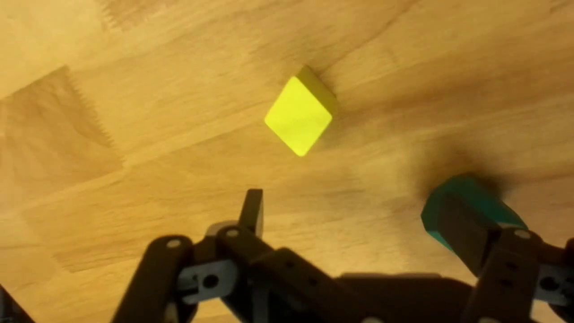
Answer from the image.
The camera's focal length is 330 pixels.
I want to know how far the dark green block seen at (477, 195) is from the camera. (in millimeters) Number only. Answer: 175
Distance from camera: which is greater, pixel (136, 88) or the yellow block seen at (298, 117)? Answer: pixel (136, 88)
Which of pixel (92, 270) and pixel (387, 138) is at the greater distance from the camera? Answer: pixel (92, 270)
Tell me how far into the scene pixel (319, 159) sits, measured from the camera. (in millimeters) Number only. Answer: 212
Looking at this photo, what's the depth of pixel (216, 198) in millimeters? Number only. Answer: 240
